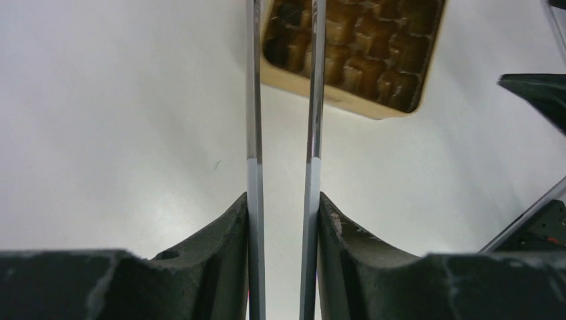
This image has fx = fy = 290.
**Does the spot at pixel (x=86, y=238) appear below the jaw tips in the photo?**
yes

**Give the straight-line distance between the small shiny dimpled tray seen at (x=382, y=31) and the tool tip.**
23.3 cm

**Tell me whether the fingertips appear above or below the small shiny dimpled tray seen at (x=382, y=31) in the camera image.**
below

